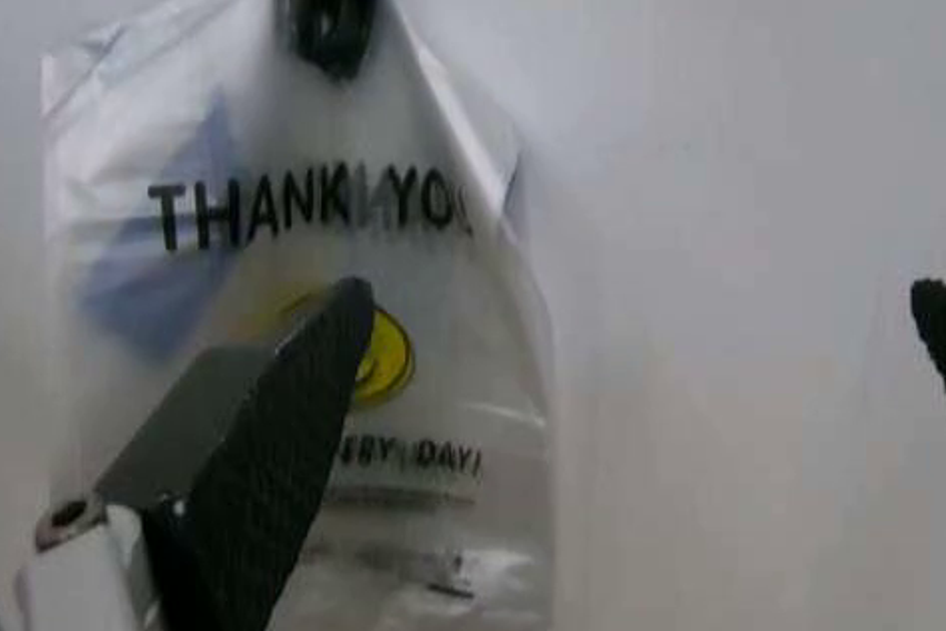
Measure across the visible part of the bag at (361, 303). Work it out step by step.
True size ≈ 26.9 cm
Endpoints: (55, 314), (538, 298)
Size in pixels = √((538 − 55)² + (314 − 298)²) = 483 px
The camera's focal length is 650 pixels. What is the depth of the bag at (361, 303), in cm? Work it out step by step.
Depth = focal length × true size ÷ size in pixels = 650 × 26.9 ÷ 483 = 36.2 cm
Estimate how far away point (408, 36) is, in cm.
41.4
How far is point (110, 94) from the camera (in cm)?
36.3
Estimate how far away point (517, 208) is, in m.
0.451
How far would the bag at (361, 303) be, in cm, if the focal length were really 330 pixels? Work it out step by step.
Depth = focal length × true size ÷ size in pixels = 330 × 26.9 ÷ 483 = 18.4 cm
